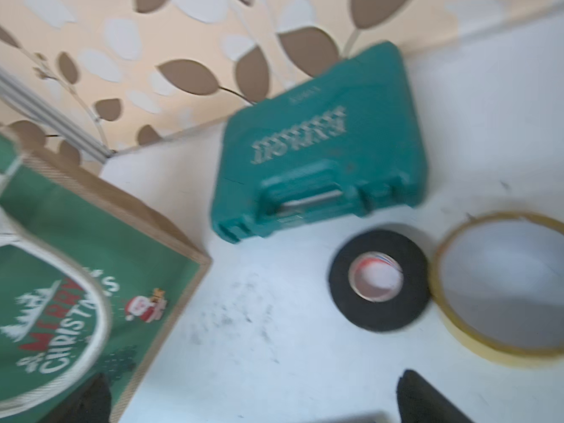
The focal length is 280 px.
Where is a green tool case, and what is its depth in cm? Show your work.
Pixel: (323, 155)
Edge pixels: (221, 161), (417, 120)
Span in pixels = sqrt((417 - 221)^2 + (161 - 120)^2) = 200 px
Actual span: about 23.3 cm
Depth = focal length * actual span / span in pixels = 280 * 23.3 / 200 = 32.6 cm
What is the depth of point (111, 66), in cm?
53.0
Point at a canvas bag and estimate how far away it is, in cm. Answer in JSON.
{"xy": [26, 272], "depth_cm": 25.7}
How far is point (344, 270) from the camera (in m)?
0.28
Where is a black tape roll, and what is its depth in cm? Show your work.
Pixel: (383, 247)
Edge pixels: (375, 229), (382, 331)
Span in pixels = sqrt((382 - 375)^2 + (331 - 229)^2) = 102 px
Actual span: about 8.7 cm
Depth = focal length * actual span / span in pixels = 280 * 8.7 / 102 = 23.9 cm
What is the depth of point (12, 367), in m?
0.28
